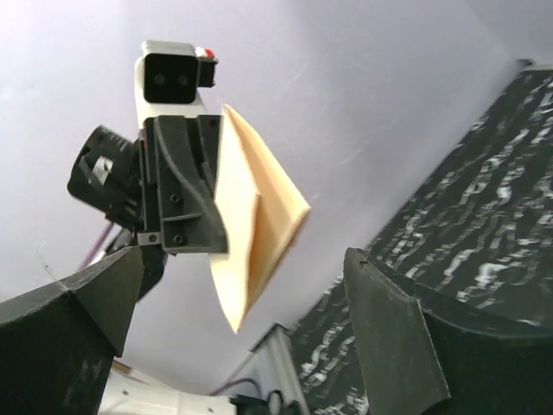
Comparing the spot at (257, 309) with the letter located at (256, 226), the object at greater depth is the spot at (257, 309).
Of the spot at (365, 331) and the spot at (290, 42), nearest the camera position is the spot at (365, 331).
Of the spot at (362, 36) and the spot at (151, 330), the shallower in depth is the spot at (362, 36).
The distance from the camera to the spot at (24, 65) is 60 cm.
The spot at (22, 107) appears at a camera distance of 62 cm.
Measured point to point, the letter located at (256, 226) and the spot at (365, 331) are 7 cm apart.
